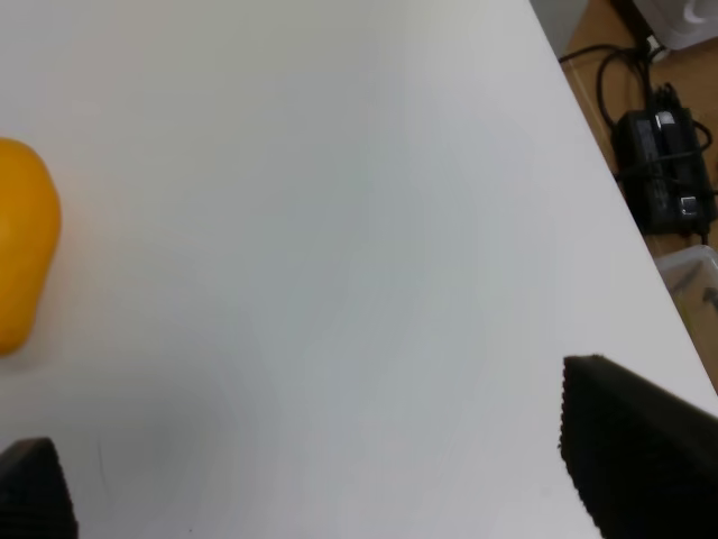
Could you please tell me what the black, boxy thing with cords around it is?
It looks like a power adapter or a similar electrical device with cables.
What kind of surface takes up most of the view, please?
It is a plain, smooth white surface, like a tabletop.
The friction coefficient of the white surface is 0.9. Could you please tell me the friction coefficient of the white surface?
It is 0.9.
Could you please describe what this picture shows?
A mostly empty white surface is seen from above, with a rounded yellow-orange object partly in view at the left, dark gripper parts at the lower corners, and a black device with cables beyond the surface at the upper right.
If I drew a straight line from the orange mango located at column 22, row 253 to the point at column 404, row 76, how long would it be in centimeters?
25.5 cm
